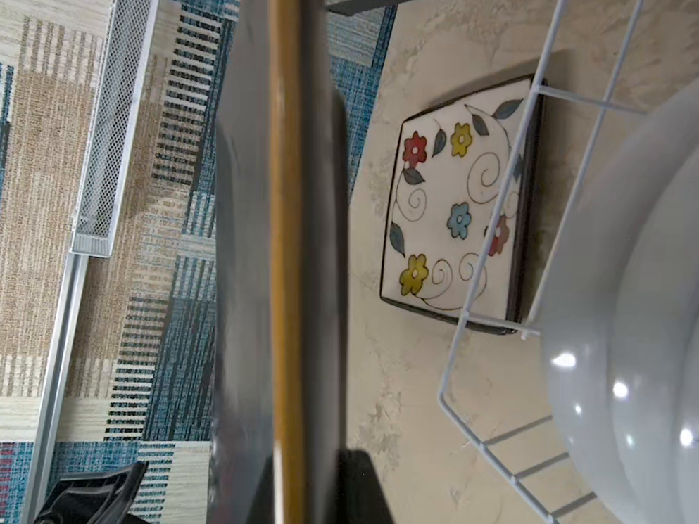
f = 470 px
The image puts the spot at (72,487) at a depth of 22.1 cm.
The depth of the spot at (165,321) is 78.5 cm.
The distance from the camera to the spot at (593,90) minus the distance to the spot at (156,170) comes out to -31.7 cm.
